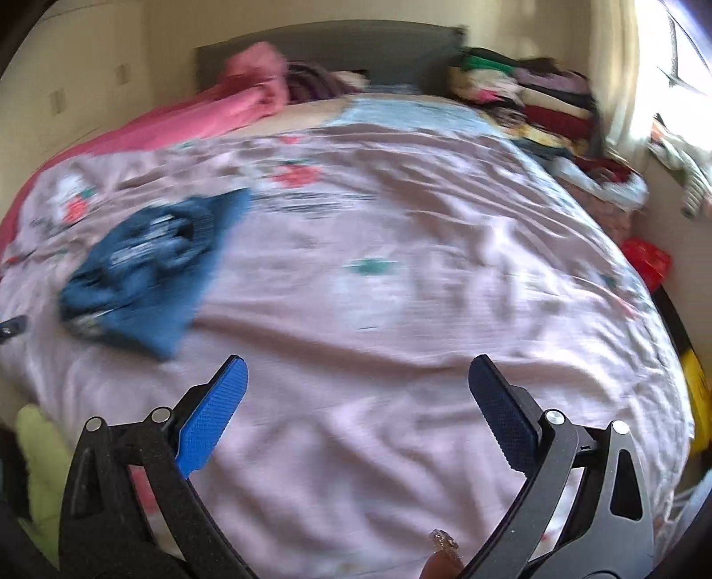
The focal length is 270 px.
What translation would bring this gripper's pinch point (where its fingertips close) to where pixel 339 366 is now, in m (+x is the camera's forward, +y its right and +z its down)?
(0.041, -0.011, 0.017)

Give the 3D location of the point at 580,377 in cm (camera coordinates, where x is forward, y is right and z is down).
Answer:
(14.5, 16.9, 7.0)

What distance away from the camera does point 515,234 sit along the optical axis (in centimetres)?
25.8

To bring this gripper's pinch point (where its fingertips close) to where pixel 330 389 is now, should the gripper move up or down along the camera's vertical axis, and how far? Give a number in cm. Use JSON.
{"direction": "down", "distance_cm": 2.9}

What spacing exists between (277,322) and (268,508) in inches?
5.00

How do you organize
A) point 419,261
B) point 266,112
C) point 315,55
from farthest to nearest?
point 315,55 > point 266,112 > point 419,261

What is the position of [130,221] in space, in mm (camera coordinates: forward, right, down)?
(242, -271, -75)

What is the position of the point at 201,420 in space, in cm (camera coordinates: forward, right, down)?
(6.7, -4.8, 4.2)

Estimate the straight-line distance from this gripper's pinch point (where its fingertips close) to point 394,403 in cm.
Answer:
4.8

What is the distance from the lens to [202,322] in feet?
0.613

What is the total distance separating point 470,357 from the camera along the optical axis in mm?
168

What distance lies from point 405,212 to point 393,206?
20 mm

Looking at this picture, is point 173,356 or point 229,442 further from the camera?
point 173,356

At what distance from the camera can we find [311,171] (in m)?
0.395

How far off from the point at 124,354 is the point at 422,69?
2.127m

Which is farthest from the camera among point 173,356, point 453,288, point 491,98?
point 491,98

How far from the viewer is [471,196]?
307 mm

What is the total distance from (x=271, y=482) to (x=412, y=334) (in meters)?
0.133

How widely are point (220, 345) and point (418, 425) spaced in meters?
0.144

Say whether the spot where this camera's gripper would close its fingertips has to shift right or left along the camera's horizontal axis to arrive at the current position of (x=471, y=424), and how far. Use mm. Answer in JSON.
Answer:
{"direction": "right", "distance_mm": 69}

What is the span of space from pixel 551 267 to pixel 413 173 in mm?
225

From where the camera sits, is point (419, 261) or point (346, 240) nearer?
point (419, 261)

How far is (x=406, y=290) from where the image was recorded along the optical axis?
21.3 cm

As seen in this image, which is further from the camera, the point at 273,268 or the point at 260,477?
the point at 273,268

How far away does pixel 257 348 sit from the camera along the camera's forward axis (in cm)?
17.7

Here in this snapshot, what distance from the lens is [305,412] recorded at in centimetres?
15.0

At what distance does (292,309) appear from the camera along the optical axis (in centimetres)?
19.9
